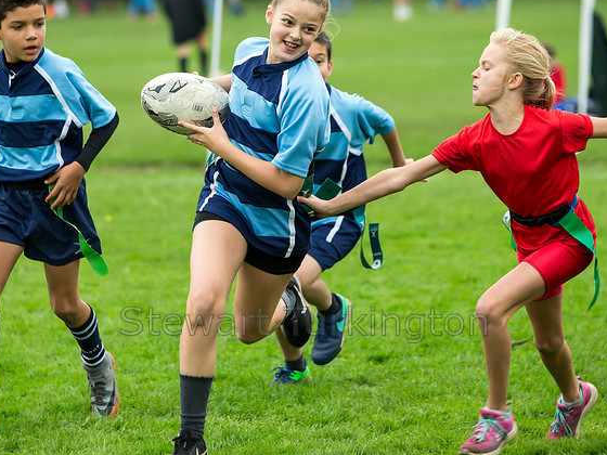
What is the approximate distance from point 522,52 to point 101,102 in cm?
215

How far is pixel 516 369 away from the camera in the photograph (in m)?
10.1

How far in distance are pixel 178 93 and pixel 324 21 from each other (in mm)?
691

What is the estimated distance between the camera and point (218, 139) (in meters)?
7.50

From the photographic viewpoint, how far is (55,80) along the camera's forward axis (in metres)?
8.59

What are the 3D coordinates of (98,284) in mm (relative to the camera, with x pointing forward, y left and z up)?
(13559, 1509, -418)

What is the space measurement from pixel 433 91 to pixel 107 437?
23484 millimetres

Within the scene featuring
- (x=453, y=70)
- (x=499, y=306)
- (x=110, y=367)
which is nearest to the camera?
(x=499, y=306)

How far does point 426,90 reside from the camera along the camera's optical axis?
31824 mm

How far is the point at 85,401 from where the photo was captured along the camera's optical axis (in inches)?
372

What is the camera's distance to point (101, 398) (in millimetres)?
9149

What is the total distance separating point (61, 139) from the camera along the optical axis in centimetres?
868

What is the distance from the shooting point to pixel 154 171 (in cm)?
2129

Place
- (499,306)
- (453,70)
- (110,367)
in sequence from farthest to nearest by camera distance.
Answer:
(453,70) > (110,367) > (499,306)

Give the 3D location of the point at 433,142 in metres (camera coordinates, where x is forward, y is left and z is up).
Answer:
(22.43, -1.57, 1.03)

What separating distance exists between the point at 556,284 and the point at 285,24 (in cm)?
157

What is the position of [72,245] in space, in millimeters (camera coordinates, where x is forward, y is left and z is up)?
(8782, 1101, -85)

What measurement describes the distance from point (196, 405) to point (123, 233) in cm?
889

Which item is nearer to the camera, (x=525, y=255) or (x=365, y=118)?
(x=525, y=255)

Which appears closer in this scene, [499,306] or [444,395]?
[499,306]

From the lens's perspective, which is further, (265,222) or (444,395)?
(444,395)

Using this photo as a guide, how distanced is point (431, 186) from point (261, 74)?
1230cm

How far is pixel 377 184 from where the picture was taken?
790cm
